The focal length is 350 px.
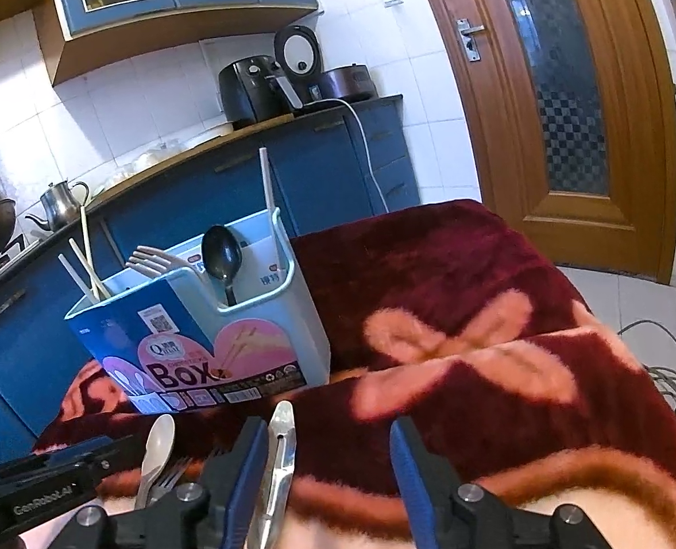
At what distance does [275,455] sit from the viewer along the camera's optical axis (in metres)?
0.185

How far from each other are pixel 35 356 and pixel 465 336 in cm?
71.9

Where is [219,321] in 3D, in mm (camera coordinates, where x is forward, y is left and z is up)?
(208, 73, -28)

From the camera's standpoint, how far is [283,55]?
4.195ft

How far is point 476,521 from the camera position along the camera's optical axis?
59 millimetres

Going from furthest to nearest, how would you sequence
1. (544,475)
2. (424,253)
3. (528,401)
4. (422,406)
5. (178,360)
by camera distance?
(424,253), (178,360), (422,406), (528,401), (544,475)

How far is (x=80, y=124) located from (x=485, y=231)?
125.5cm

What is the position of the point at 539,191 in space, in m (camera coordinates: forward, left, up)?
(1.214, -0.791, 0.361)

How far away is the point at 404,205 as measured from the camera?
1.466 m

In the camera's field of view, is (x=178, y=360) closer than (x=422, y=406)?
No

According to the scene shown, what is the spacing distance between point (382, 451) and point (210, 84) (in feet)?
5.015

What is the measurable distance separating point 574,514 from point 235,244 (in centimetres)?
24.2

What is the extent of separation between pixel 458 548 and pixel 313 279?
1.139ft

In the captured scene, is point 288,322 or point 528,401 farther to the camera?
point 288,322

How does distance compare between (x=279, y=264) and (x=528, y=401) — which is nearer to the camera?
(x=528, y=401)

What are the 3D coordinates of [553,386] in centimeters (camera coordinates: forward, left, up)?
(17.0, -12.6, -5.9)

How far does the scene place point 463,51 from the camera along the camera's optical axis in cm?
109.3

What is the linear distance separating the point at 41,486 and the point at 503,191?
4.994 feet

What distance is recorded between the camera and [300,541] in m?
0.133

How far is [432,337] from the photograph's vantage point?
0.269m

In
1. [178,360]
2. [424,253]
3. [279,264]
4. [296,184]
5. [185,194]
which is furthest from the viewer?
[296,184]

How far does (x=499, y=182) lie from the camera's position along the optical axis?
129.5cm

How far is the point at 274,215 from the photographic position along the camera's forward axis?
0.230 meters
